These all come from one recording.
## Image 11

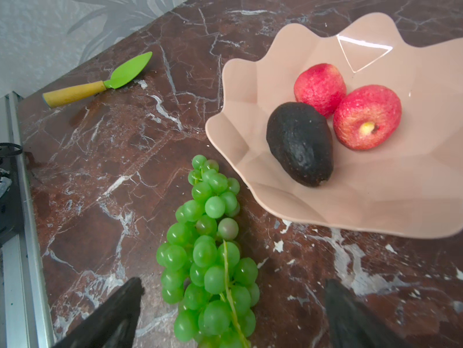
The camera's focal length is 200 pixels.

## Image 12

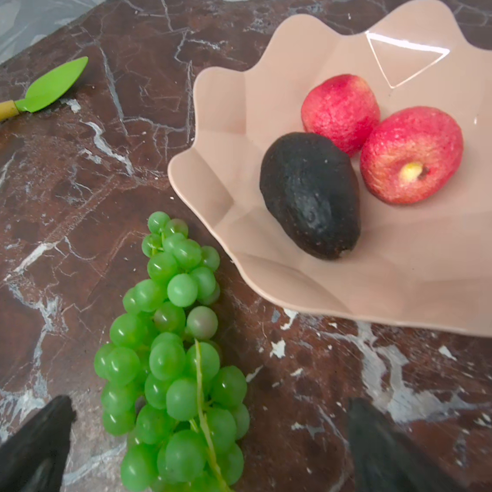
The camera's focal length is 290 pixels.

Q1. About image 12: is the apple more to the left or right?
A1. Right

